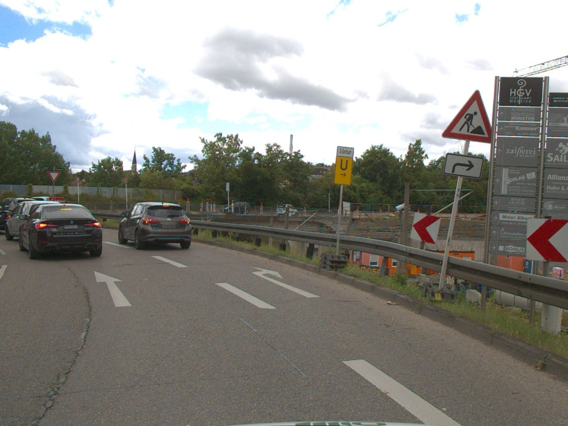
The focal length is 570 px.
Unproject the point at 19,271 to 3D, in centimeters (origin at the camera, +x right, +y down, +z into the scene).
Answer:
(-611, 128, 1357)

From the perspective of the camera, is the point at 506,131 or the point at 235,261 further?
the point at 235,261

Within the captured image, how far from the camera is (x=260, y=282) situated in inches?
463

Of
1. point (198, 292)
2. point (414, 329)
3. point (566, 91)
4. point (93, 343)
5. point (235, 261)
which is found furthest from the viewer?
point (235, 261)

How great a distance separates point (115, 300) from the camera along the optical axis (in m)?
9.35

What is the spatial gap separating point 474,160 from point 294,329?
3.88 m

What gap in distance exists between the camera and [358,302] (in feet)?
30.5

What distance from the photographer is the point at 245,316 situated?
8007mm

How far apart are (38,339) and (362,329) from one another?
12.6 ft

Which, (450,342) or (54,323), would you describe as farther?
(54,323)

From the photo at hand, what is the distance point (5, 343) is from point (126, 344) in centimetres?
136

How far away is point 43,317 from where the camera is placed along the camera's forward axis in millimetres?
8073

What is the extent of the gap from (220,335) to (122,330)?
1279mm

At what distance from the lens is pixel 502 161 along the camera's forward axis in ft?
27.0

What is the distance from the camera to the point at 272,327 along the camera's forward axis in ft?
23.9

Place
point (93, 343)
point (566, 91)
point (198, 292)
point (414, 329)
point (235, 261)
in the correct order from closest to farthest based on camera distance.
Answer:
point (93, 343)
point (414, 329)
point (566, 91)
point (198, 292)
point (235, 261)

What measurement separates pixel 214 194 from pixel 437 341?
7279 cm

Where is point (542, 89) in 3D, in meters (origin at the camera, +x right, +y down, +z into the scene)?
(3.74, -1.70, 8.11)

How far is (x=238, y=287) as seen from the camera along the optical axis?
11100 millimetres

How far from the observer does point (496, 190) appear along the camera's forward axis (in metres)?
7.93

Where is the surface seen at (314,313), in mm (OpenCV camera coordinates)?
(438, 1385, 8251)

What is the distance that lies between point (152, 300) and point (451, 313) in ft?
15.9

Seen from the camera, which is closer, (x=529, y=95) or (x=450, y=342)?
(x=450, y=342)
